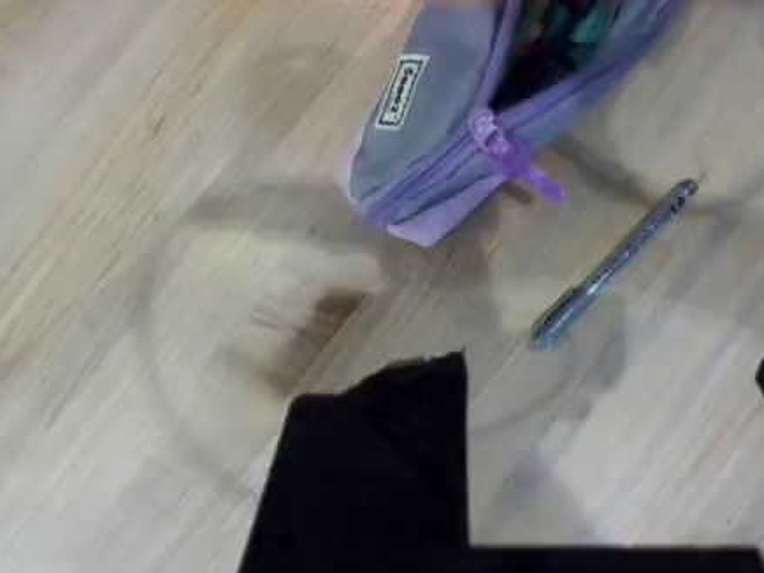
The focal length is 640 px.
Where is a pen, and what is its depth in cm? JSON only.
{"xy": [617, 264], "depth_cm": 39.7}
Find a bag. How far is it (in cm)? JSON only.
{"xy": [475, 108], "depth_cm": 28.7}
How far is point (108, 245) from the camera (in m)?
0.351
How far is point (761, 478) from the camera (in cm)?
43.3
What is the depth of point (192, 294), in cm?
36.1
